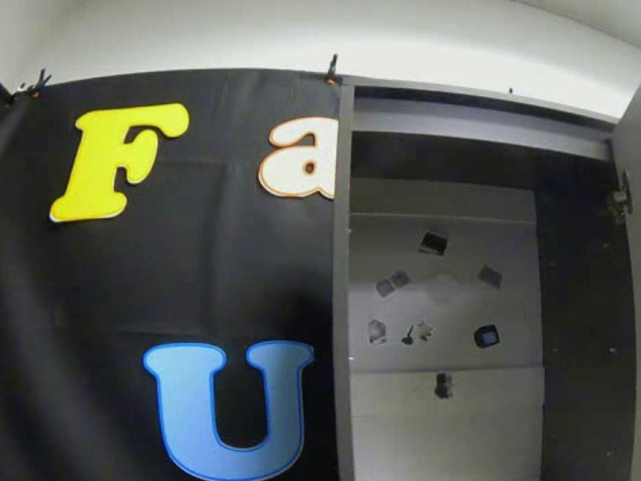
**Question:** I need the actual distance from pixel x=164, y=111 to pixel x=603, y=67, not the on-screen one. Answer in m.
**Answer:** 1.536 m

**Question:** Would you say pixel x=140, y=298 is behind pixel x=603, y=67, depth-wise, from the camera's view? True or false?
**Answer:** false

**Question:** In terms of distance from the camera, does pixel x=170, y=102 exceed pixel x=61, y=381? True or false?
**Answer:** true

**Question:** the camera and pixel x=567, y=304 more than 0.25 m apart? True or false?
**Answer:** true

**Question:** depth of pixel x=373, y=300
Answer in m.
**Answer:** 0.726 m

